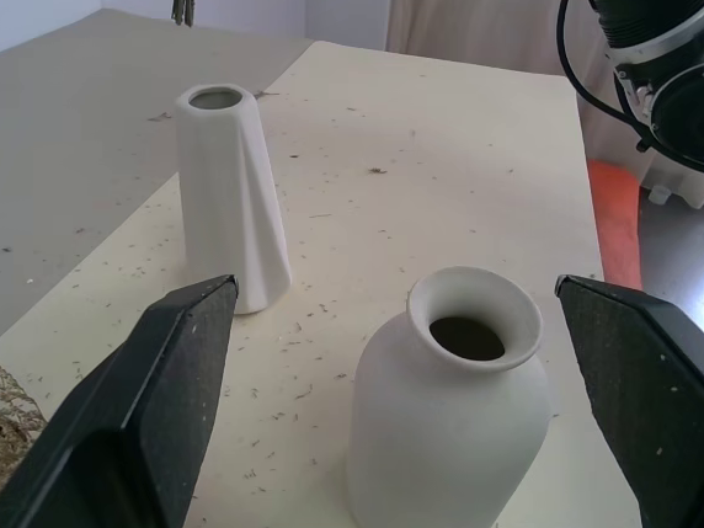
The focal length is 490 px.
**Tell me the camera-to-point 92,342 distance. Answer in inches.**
About 11.8 inches.

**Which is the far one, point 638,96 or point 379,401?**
Point 638,96 is the farther one.

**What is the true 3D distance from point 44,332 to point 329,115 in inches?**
About 14.4 inches apart.

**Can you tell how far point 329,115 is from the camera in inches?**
21.6 inches.

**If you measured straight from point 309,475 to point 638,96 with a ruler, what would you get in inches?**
Around 12.5 inches, point to point.

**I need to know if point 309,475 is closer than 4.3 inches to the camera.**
No

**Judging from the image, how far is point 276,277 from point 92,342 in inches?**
Estimated: 4.8 inches.

